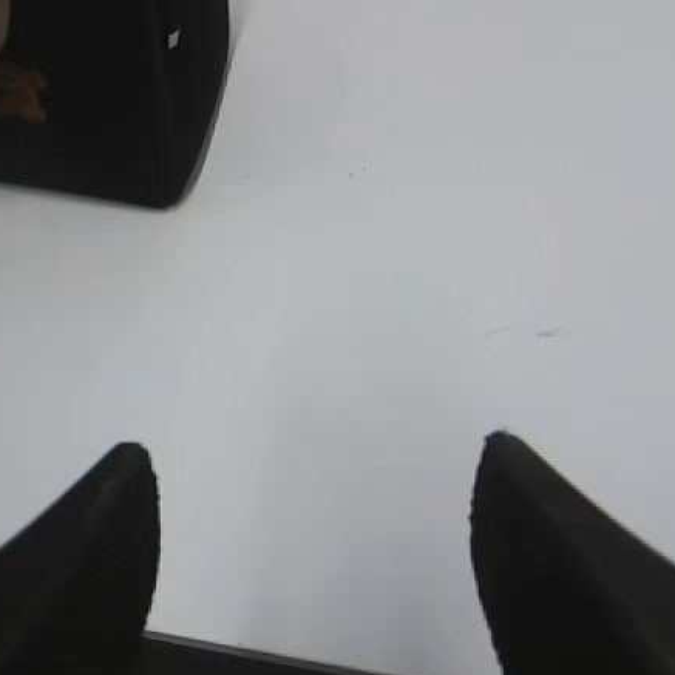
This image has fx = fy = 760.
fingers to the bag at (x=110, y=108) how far 13.1 in
